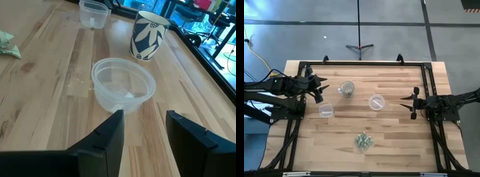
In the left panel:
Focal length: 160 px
1. how far away is the round tub at column 123, row 89 from the camera in this shot
317 millimeters.
2. Is the spot at pixel column 200, row 90 more distant from the camera than 200 millimeters? (yes/no)
Yes.
3. If I'm looking through this camera, how far away is the spot at pixel column 233, row 28?
2540 millimeters.
4. Quick sanity check: the spot at pixel column 209, row 23 more than 7000 millimeters out from the camera? (yes/no)
No.
5. am i right that the spot at pixel column 154, row 154 is further from camera than the spot at pixel column 143, row 123
(yes/no)
No.
